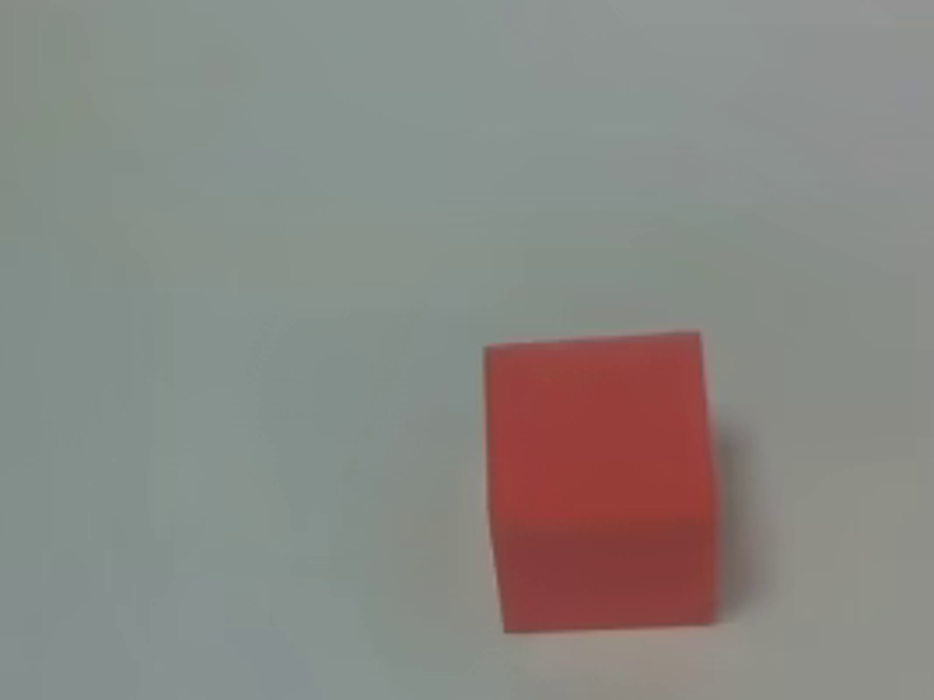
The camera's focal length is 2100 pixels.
Operator: Determine whether the red cube is narrower than 79 mm.
Robot: Yes.
Operator: how far away is the red cube from the camera in this shot
Use mm.
Robot: 339
